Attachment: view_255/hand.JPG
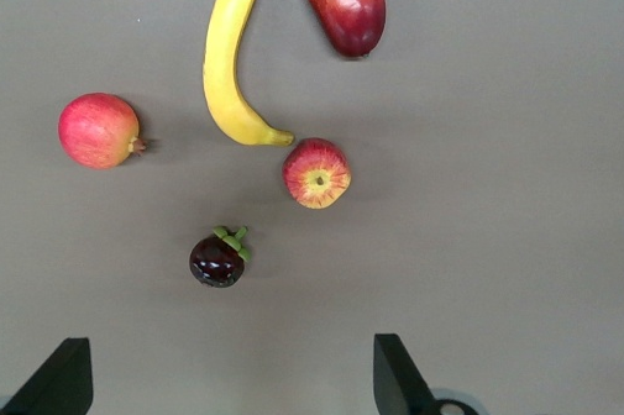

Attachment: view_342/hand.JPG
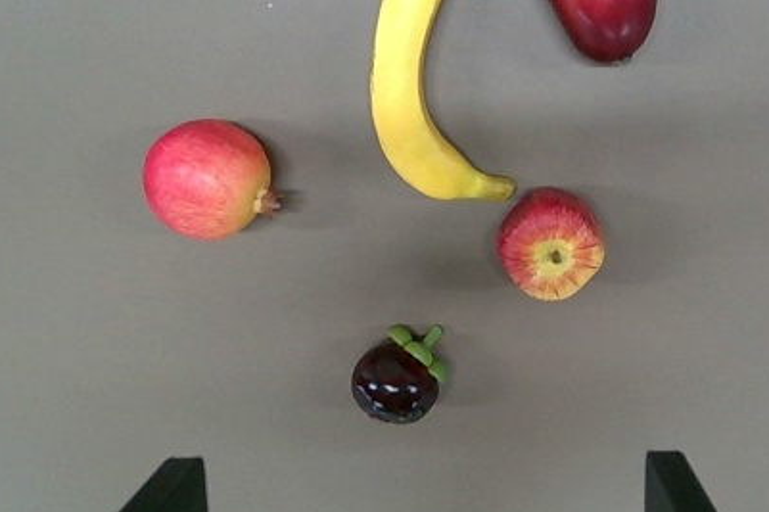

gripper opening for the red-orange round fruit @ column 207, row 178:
3.1 inches
